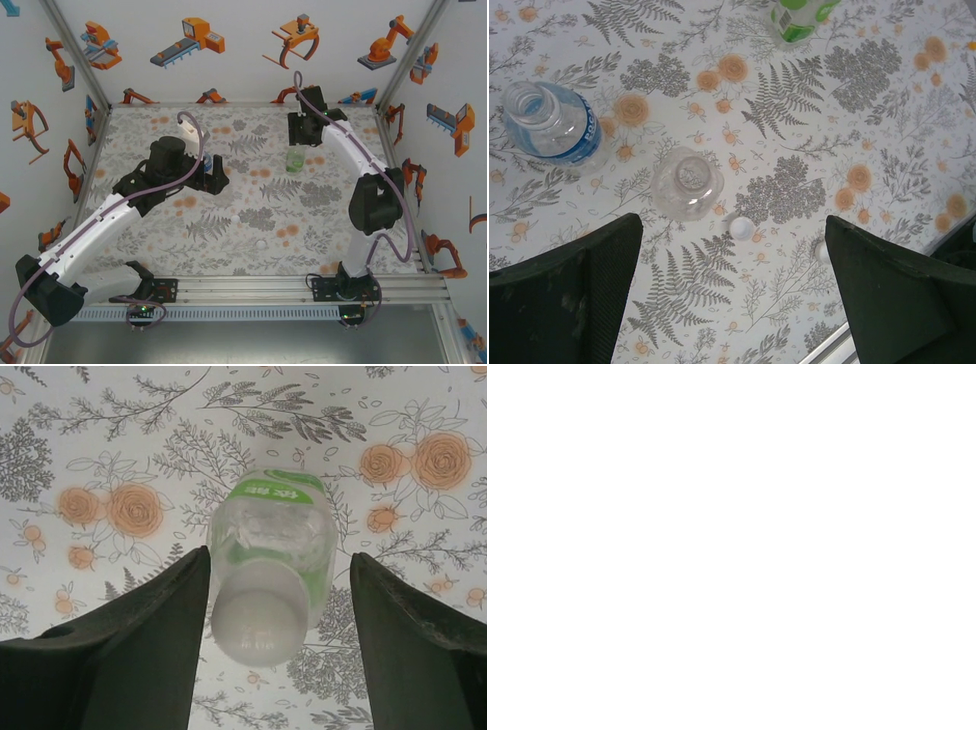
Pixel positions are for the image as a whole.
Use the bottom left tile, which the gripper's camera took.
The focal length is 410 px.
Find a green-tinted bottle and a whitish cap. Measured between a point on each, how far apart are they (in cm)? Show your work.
Green-tinted bottle: pixel (265, 535), depth ~ 15.6 cm
Whitish cap: pixel (257, 617), depth ~ 13.2 cm
Difference across the image ~ 2.5 cm
Depth difference = 15.6 - 13.2 = 2.4 cm
Distance = sqrt(difference across the image**2 + depth difference**2) = sqrt(2.5**2 + 2.4**2) = 3.5 cm
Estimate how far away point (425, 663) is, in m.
0.070
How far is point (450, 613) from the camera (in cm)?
8.8
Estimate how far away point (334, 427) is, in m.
0.271
